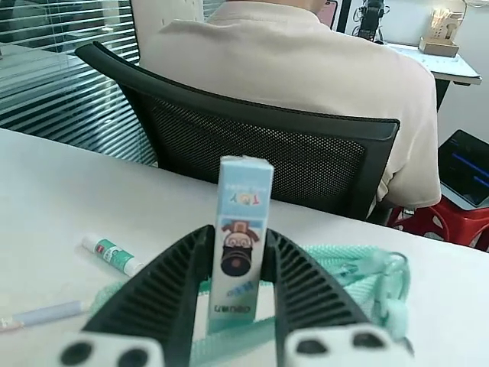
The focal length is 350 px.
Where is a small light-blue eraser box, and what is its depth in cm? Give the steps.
Position in the image: (241, 237)
Edges: (215, 243), (263, 247)
Apparent size = √((263 - 215)² + (247 - 243)²) = 48 px
True size ≈ 1.8 cm
Depth = focal length · true size / apparent size = 350 · 1.8 / 48 = 13.1 cm
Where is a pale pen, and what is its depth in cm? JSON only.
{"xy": [41, 313], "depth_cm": 31.7}
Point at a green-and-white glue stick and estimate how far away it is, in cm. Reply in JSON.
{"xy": [111, 254], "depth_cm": 37.5}
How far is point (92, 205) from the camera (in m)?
0.461
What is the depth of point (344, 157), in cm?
42.0
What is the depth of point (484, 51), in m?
1.810
